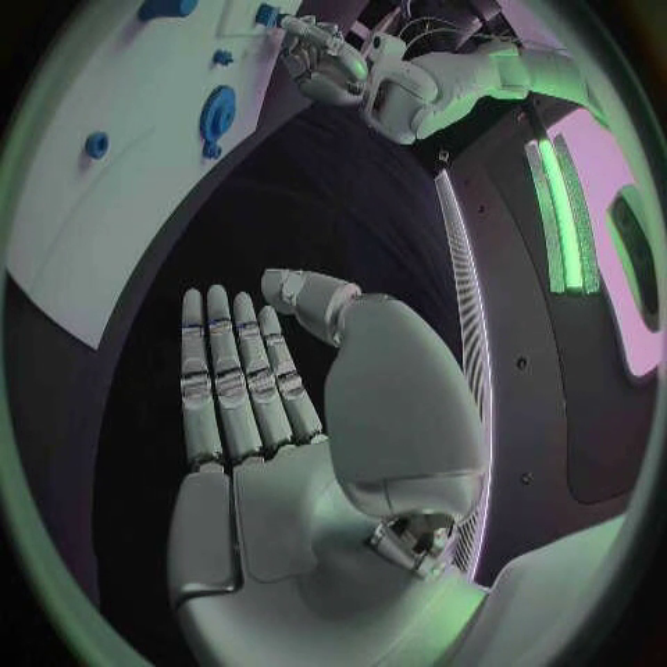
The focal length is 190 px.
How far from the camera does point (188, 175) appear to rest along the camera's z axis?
0.17 m

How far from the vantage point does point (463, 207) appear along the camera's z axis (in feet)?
5.72

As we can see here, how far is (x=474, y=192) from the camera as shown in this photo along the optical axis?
158.5 cm

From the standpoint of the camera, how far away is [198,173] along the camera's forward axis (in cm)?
18.3

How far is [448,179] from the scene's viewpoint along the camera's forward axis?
199.3cm

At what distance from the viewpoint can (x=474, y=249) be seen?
1.57 meters

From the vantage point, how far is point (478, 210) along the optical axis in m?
1.52
